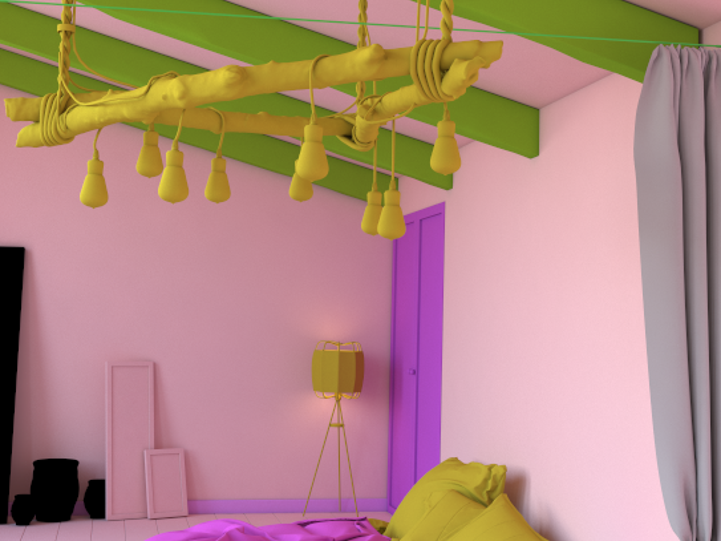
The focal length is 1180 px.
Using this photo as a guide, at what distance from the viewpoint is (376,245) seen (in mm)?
10513

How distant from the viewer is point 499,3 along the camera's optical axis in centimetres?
481

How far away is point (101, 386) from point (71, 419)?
36 cm

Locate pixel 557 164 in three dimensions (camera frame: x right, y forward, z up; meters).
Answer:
(1.12, 6.66, 0.60)

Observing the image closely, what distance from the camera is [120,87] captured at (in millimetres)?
9965

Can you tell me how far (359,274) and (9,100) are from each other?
6.24 m

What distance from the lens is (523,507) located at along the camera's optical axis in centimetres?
703

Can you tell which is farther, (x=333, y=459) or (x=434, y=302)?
(x=333, y=459)

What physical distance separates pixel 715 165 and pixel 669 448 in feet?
3.75

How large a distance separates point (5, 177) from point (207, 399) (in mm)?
2523

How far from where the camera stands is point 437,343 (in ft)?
29.7

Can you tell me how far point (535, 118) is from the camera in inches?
274

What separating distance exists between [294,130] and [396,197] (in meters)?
0.81

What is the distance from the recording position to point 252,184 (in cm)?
1031

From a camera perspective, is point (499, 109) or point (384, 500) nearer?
point (499, 109)

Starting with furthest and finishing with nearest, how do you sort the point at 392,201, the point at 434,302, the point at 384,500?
1. the point at 384,500
2. the point at 434,302
3. the point at 392,201

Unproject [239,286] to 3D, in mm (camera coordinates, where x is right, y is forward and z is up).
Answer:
(-1047, 10251, -136)

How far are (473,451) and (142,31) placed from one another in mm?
3599

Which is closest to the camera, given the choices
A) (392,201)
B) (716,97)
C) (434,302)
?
(392,201)

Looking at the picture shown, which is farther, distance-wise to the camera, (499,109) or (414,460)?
(414,460)

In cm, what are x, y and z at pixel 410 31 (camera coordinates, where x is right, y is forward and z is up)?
(27, 619, 127)

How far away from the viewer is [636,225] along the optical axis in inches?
221

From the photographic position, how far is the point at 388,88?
22.2 ft
